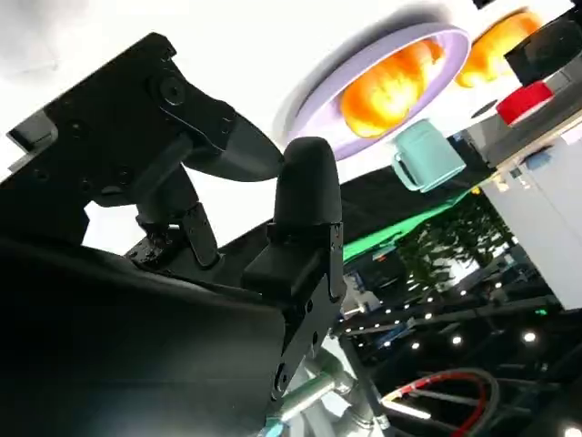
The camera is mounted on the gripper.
### please estimate depth for the spot at pixel <415, 242>
Round it.
417 centimeters

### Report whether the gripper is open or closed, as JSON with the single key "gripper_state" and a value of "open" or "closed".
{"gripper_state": "closed"}

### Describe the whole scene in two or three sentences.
A black robot gripper reaches in from the left over a white tabletop, where a golden-orange bread-like item sits on a pale purple oval dish, with another similar item and a light teal mug nearby. Black and red objects are near the top right corner. The tilted background shows a large, dark indoor space with bright lights, greenery and a red cable or hose.

### Please tell me the depth of the plated bread at <390, 86> as seen from the camera. Round it.
29 centimeters

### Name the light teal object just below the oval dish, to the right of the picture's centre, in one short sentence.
It is a mug.

### Range to the spot at pixel <392, 206>? Round it.
105 centimeters

